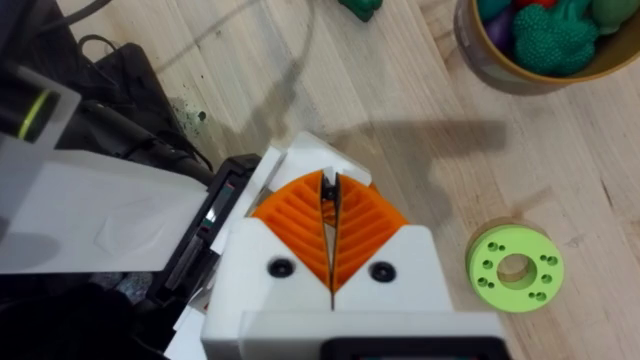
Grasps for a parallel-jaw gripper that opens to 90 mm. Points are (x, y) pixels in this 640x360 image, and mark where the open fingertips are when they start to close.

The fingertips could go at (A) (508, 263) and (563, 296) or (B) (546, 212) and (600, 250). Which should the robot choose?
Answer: A

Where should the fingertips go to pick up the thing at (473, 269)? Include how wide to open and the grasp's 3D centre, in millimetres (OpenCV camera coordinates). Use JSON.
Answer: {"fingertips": [[469, 299], [507, 267]], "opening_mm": 52, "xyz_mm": [175, 116, 390]}

